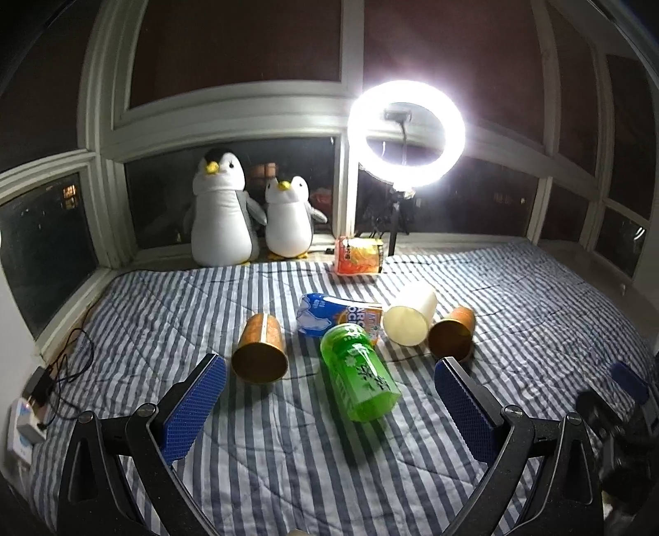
grip width for the orange snack bag near (358, 256): 102 mm.
more remote of the cream cup near (409, 319) and the green bottle near (358, 373): The cream cup.
the striped quilt near (288, 461) vs the orange snack bag near (358, 256) nearer: The striped quilt.
